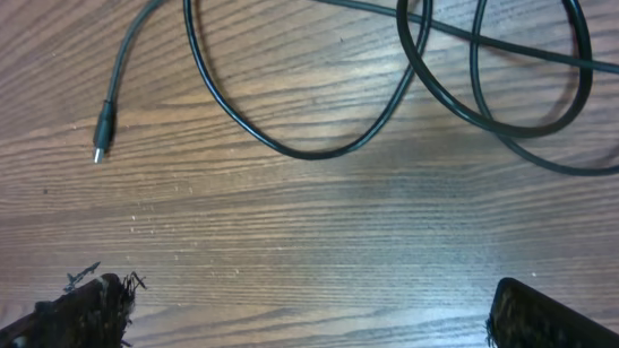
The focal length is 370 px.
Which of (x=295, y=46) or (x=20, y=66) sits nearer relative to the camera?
(x=295, y=46)

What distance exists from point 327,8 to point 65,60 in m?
0.22

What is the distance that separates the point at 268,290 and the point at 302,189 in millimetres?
85

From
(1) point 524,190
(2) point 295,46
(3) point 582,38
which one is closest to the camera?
(3) point 582,38

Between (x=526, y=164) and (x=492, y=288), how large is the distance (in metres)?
0.08

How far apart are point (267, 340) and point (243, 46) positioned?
0.706 ft

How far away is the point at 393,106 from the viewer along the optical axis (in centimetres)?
20.8

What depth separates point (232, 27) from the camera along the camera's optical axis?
0.23 meters

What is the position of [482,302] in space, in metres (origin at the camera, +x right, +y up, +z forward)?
(0.105, -0.078, 0.222)

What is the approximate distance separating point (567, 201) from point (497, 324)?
0.14 metres

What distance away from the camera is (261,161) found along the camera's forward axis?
24.9 cm

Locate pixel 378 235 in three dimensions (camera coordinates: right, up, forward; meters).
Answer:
(0.044, -0.039, 0.234)

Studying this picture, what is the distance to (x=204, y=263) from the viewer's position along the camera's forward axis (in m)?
0.29

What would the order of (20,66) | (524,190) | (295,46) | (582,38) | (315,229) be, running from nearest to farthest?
(582,38) → (524,190) → (295,46) → (315,229) → (20,66)

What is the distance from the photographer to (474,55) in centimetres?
19.0

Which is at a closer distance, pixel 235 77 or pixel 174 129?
pixel 235 77

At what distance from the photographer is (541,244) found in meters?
0.20

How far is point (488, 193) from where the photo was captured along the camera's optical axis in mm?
206

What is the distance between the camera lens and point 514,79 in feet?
0.62

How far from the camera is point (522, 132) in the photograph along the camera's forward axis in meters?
0.15

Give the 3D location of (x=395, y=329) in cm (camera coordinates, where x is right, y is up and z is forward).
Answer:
(5.7, -10.3, 24.6)

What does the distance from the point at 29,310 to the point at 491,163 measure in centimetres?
44.5
